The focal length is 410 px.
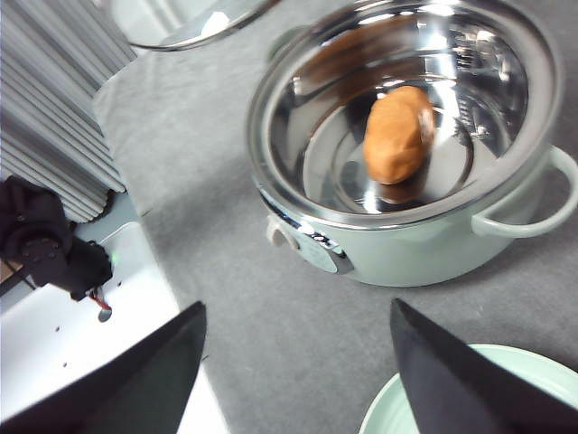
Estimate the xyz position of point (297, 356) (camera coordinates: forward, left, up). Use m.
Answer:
(0.386, -0.001, -0.133)

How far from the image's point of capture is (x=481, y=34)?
1.085ft

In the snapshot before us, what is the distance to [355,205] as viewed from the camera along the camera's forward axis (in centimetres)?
40.0

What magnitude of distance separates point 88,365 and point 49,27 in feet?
3.765

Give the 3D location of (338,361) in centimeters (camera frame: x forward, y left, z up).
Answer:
(37.1, -3.7, -13.2)

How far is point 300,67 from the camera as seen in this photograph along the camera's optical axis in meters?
0.389

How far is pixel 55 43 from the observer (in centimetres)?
124.3

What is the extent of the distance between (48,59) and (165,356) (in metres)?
1.475

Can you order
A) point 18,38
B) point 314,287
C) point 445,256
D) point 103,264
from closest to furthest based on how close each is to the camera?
point 445,256, point 314,287, point 103,264, point 18,38

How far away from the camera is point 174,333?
101 millimetres

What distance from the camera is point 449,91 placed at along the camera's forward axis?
1.279 ft

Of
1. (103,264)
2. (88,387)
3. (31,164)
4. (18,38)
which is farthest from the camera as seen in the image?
(31,164)

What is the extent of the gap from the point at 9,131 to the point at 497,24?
1506mm

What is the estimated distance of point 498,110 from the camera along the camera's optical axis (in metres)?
0.345

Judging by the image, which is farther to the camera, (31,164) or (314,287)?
(31,164)

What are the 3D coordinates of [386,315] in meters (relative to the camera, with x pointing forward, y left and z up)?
(0.376, -0.083, -0.091)

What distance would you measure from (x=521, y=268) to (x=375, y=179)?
14.6 centimetres

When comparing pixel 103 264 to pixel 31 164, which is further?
pixel 31 164

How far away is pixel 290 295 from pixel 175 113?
360mm

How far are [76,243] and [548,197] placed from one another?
0.499 m

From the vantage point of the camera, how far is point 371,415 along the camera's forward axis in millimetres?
318

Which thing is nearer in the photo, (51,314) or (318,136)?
(318,136)

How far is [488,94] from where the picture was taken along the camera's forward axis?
0.355 m
